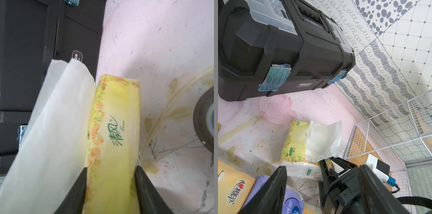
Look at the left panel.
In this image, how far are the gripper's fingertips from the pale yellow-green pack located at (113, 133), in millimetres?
32 millimetres
